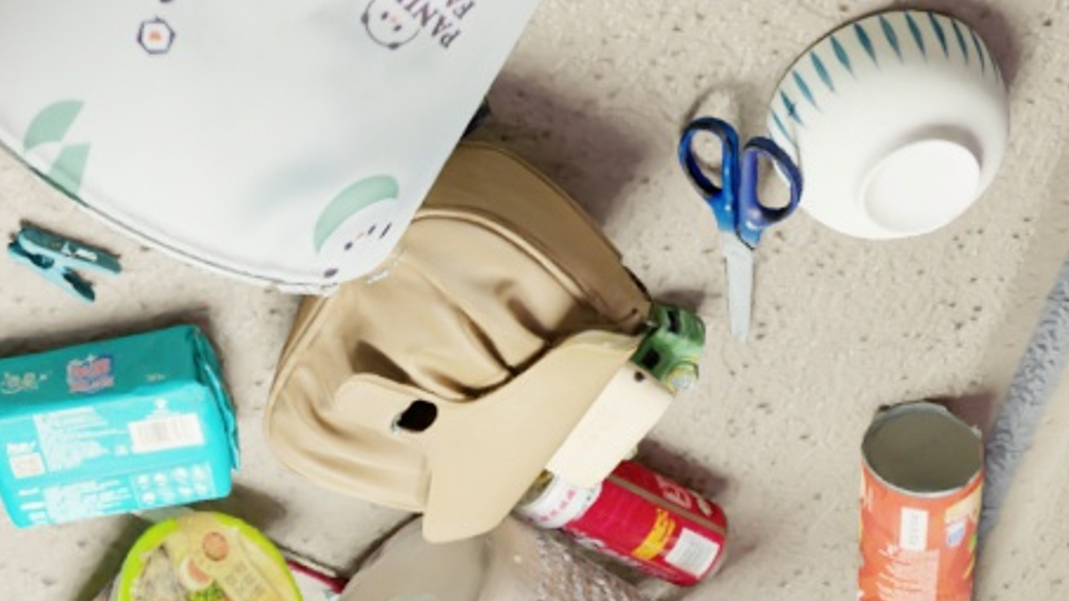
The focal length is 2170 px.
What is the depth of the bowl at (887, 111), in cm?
103.6
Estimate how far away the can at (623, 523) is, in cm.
119.9
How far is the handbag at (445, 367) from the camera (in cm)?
104.2
